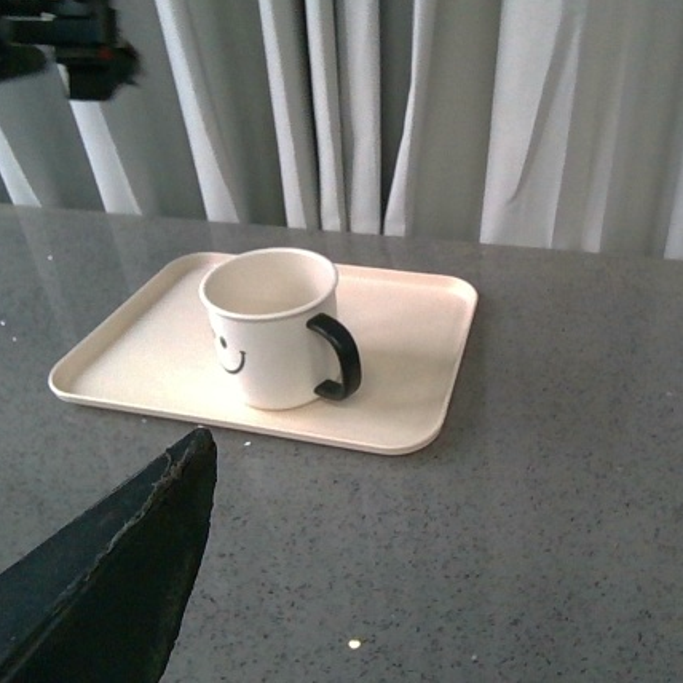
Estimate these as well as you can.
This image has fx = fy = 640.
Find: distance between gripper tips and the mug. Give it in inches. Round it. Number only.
13

